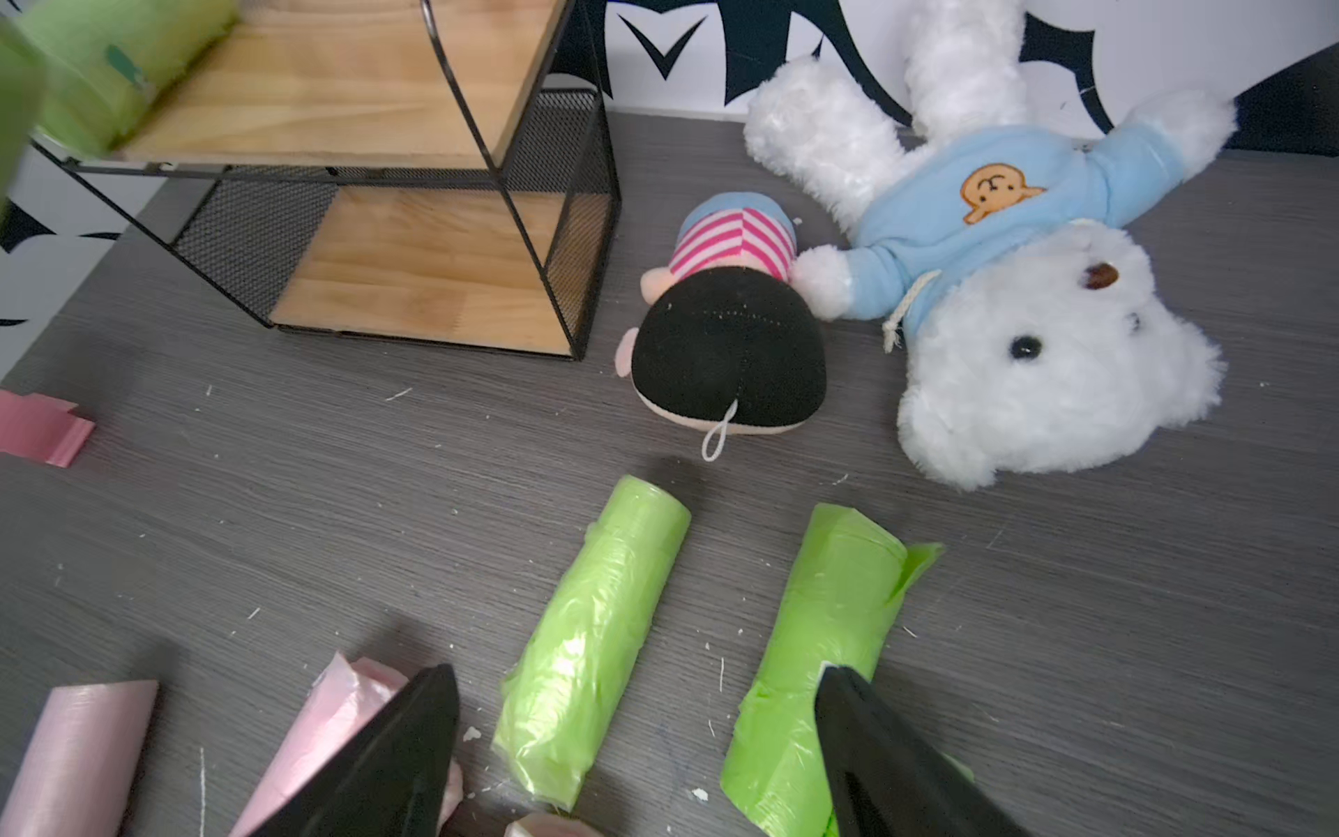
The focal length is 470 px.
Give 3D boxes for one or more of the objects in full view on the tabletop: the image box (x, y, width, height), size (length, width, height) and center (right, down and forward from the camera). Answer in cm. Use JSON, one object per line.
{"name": "small plush doll", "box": [616, 193, 210, 268], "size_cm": [15.7, 11.8, 9.7], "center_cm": [2.7, -5.2, 30.6]}

